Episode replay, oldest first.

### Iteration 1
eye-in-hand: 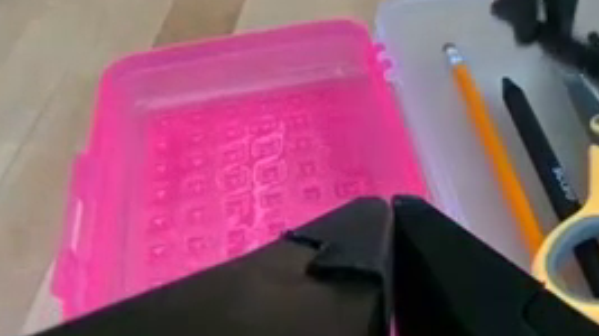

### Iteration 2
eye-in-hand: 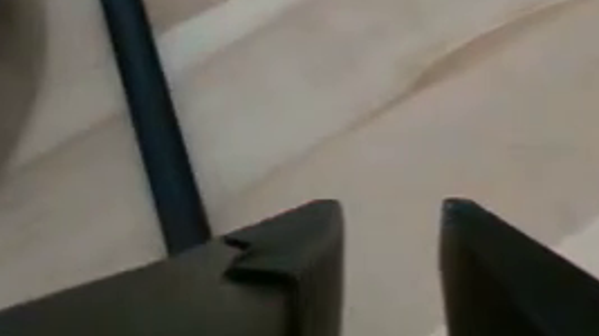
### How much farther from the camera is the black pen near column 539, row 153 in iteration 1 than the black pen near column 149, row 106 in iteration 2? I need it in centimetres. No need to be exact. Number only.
14

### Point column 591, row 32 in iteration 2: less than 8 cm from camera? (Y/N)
N

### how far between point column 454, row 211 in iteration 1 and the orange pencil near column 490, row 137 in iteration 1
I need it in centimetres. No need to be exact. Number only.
5

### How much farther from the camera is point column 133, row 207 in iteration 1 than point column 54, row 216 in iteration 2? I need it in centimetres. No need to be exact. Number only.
17

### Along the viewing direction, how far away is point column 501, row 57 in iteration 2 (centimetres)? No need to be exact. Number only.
18

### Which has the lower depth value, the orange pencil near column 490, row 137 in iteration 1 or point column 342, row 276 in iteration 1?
point column 342, row 276 in iteration 1

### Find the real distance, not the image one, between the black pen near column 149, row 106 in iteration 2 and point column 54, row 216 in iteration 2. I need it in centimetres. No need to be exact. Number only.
3

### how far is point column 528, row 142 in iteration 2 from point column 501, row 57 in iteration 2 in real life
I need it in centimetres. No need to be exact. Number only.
2

